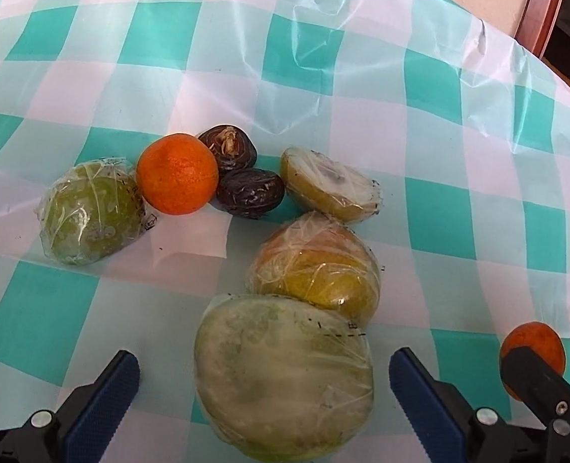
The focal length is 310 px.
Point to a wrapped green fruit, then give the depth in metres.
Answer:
(92, 213), 0.124 metres

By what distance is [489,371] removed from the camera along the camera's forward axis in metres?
0.13

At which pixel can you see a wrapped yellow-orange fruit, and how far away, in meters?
[318, 268], 0.122 meters

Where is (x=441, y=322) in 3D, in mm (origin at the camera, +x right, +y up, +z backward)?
(88, -48, -151)

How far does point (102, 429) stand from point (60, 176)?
0.16m

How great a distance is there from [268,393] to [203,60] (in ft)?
0.69

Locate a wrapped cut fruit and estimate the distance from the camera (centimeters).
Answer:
(330, 186), 15.6 centimeters

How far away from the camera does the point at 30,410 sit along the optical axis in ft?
0.26

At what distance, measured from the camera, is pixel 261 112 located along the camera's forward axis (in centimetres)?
20.8

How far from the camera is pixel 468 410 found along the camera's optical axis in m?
0.06

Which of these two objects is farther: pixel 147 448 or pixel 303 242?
pixel 303 242

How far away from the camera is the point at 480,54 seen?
197 millimetres

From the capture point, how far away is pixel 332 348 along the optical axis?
8.8 centimetres

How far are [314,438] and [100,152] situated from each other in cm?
20.1

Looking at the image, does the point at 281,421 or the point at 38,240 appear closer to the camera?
the point at 281,421

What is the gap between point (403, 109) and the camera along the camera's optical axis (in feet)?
0.70

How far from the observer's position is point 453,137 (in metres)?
0.21

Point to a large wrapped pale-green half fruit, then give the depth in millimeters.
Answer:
(285, 379), 79 millimeters

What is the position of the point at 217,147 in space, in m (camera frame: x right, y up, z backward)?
(-0.040, 0.051, -0.179)

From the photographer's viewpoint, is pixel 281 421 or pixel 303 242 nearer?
pixel 281 421

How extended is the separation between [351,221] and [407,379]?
83 millimetres
